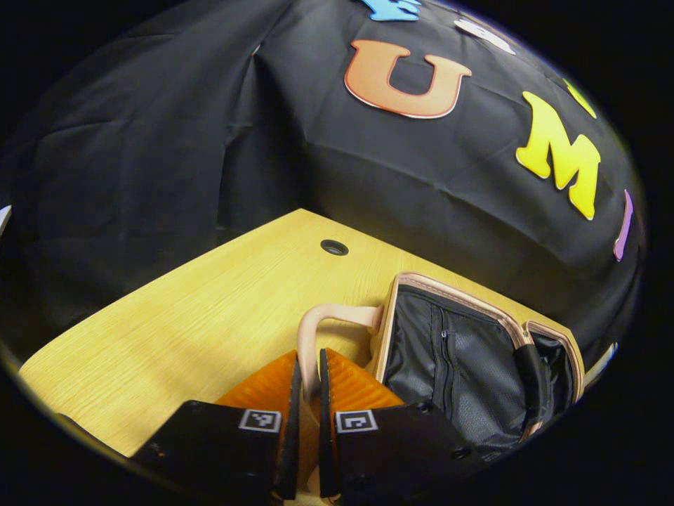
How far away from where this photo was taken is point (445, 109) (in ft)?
1.12

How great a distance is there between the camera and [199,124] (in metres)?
0.34

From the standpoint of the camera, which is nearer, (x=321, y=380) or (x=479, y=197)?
(x=321, y=380)

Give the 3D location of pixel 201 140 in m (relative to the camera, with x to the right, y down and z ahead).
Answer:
(-0.293, -0.288, 0.367)

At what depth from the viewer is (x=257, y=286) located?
0.850ft

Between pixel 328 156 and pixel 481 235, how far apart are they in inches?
15.59

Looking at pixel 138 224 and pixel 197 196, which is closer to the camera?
pixel 138 224

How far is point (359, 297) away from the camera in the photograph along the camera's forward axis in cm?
31.0

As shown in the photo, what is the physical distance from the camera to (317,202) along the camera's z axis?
51.6 centimetres

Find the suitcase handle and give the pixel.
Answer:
[330, 314]

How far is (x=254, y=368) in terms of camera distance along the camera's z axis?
168 mm

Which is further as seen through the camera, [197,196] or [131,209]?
[197,196]

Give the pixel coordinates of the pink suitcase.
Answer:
[453, 352]

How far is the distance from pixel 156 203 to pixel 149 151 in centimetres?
13.5

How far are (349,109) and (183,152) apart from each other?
37.6cm

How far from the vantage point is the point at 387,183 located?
1.467 feet

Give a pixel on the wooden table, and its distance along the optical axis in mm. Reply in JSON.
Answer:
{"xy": [187, 331], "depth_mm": 168}

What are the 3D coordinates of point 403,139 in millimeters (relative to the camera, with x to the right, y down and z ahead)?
(144, -270, 398)

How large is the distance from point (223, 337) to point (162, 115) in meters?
0.46

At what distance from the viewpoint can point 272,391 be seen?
0.08 metres
